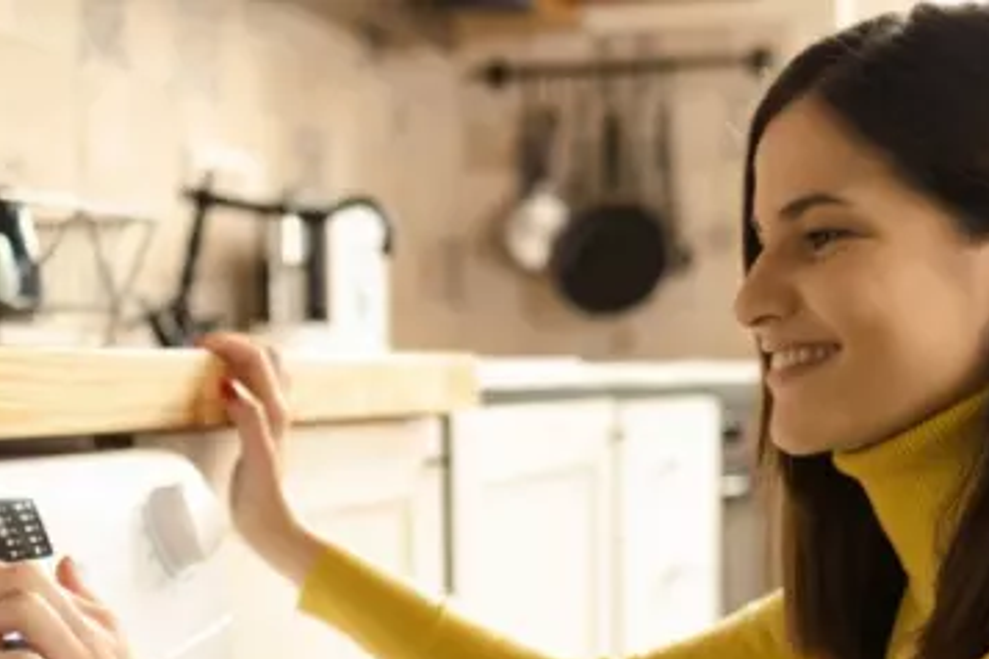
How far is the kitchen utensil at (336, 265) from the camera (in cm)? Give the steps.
Opposite edges: (342, 199), (342, 351)
Real span: about 21.3 cm
Span in pixels = 351 - 199 = 152 px
Focal length: about 1750 px
Distance from the camera = focal length * real span / span in pixels = 1750 * 21.3 / 152 = 245.2 cm
